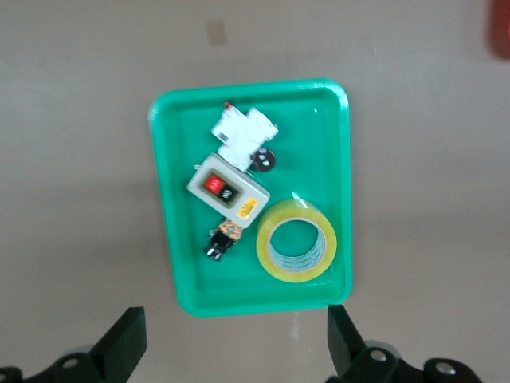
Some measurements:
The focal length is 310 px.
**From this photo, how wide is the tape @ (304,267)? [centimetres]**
11.1

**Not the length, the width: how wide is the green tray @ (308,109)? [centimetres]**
26.1

